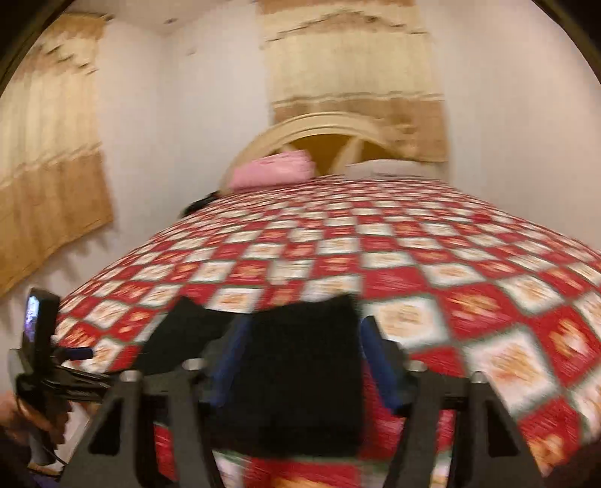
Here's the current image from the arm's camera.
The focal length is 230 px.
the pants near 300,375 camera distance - 6.9 inches
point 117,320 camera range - 13.1 inches
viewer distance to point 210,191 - 79.2 inches
